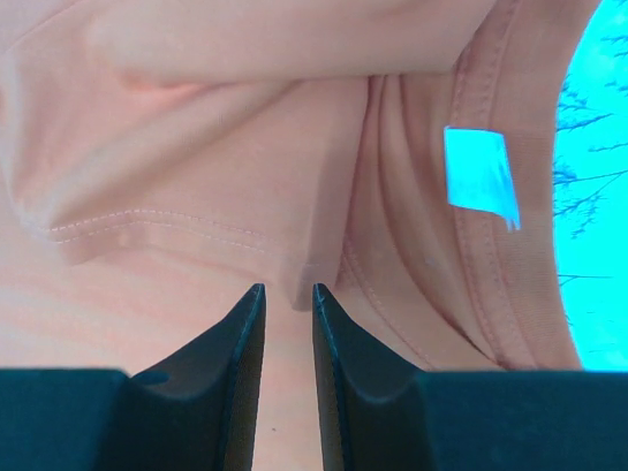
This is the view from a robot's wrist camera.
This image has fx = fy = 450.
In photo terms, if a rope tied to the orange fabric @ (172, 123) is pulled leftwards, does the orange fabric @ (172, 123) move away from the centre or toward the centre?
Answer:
away from the centre
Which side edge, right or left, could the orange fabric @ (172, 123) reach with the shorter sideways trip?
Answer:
left
